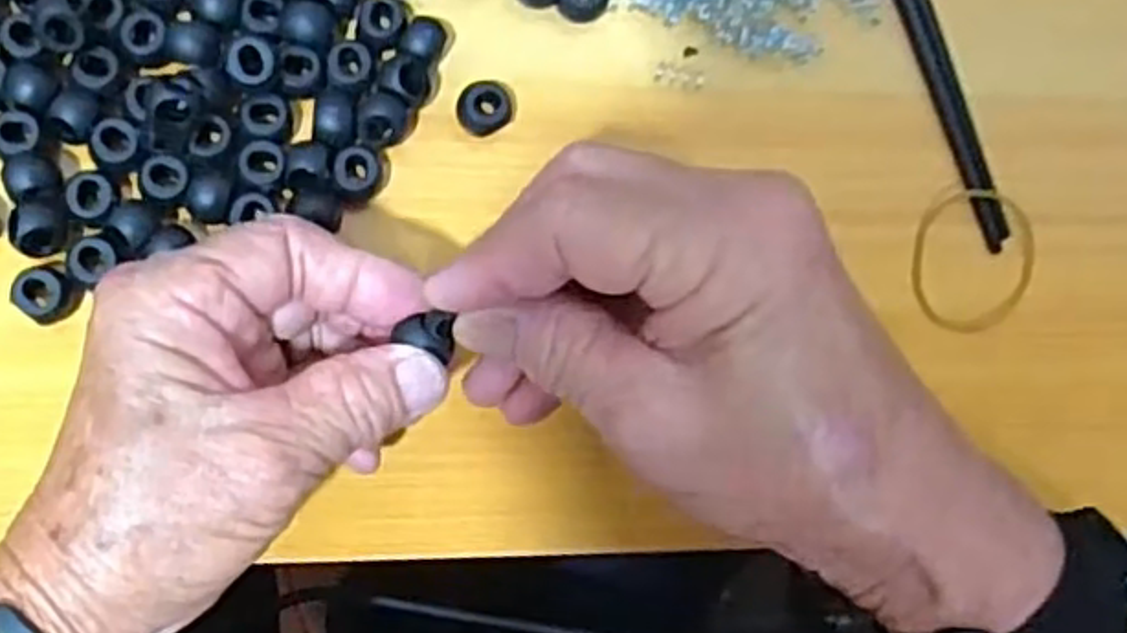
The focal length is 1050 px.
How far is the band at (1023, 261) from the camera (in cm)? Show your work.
Opposite edges: (972, 190), (972, 335)
Physical span ~ 5.0 cm
Span in the image = 335 - 190 = 145 px
Distance from the camera = focal length * physical span / span in the image = 1050 * 5.0 / 145 = 36.2 cm
